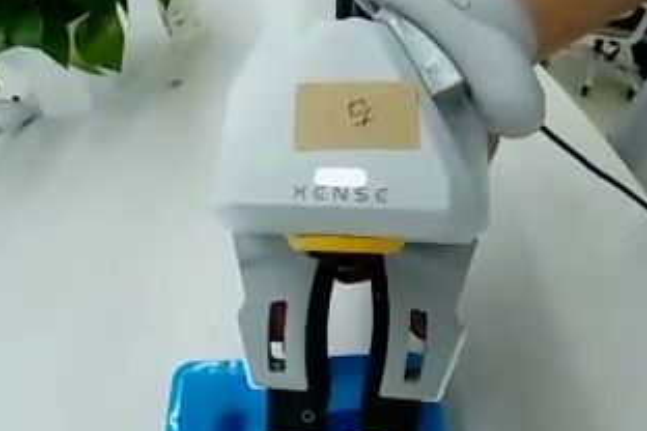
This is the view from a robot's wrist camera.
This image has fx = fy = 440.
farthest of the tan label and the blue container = blue container
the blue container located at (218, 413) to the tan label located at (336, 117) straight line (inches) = 7
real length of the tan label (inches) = 1
